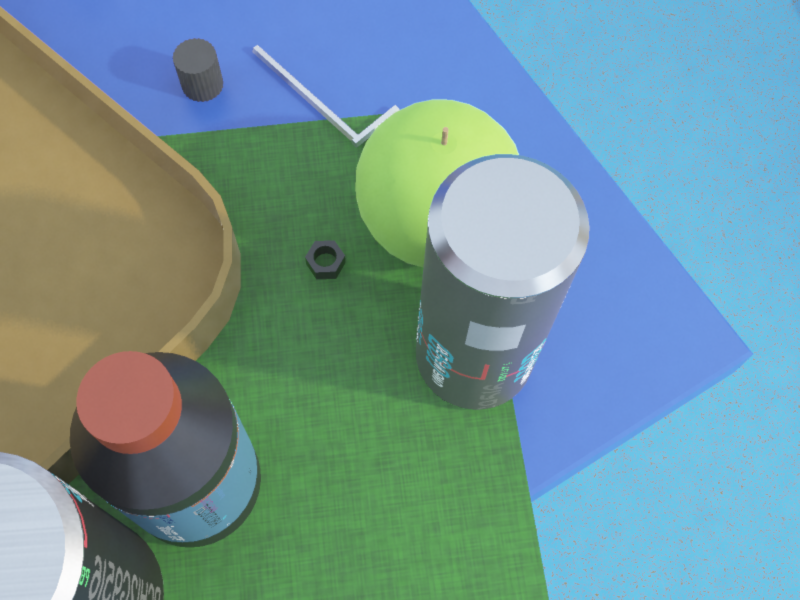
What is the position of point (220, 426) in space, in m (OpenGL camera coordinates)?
(-0.061, -0.043, -0.327)

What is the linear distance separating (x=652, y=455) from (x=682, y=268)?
0.919 m

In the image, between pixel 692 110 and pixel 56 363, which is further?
pixel 692 110

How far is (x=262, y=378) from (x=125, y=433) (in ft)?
0.449

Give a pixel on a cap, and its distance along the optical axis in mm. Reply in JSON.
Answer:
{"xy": [198, 69], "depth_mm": 464}

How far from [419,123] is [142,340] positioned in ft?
0.517

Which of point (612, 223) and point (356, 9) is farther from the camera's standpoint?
point (356, 9)

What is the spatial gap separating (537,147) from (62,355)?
0.247 meters

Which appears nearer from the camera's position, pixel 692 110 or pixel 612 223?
pixel 612 223

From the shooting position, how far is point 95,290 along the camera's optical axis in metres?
0.440

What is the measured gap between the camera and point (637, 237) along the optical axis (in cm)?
45.9

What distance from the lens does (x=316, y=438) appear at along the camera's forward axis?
418 mm

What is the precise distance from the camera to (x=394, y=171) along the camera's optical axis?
0.398 metres

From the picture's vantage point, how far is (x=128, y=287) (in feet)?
1.446

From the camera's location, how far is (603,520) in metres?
1.282

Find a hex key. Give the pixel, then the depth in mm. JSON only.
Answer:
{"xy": [319, 104], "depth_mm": 480}

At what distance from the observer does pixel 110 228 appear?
17.81 inches

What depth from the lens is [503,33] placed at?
5.226 ft

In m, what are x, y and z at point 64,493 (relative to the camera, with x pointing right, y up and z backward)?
(-0.101, -0.058, -0.288)
